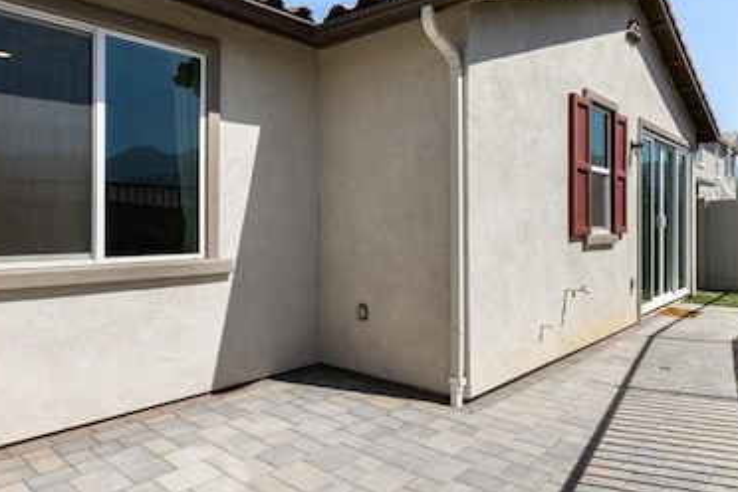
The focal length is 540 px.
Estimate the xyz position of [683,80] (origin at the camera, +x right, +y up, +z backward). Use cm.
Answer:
(626, 333, -1082)

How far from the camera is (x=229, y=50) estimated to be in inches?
205

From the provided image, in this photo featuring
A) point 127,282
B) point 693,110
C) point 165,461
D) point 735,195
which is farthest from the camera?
point 735,195

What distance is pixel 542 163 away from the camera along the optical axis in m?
6.21

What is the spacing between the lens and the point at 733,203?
13.1 metres

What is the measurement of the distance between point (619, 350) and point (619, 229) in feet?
6.00

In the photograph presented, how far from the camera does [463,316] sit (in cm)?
498

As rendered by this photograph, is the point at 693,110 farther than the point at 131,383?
Yes

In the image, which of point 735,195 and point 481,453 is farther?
point 735,195

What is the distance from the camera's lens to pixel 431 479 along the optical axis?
138 inches

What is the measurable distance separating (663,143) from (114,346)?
33.9ft

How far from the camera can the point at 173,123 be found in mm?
4841

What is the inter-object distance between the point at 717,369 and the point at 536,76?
154 inches

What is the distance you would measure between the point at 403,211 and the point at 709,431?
10.4 feet

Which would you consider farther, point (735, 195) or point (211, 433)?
point (735, 195)

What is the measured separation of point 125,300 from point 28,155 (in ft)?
4.43

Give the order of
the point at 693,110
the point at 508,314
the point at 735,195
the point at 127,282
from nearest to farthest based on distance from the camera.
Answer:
the point at 127,282 → the point at 508,314 → the point at 693,110 → the point at 735,195

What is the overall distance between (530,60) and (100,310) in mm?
4990

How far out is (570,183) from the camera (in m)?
6.66

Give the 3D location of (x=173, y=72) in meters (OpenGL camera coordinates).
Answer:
(-1.79, 1.60, -4.83)

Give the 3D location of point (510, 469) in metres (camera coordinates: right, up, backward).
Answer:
(0.95, -1.49, -3.67)

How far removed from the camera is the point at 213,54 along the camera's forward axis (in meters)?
5.05

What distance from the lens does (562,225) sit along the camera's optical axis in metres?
6.64
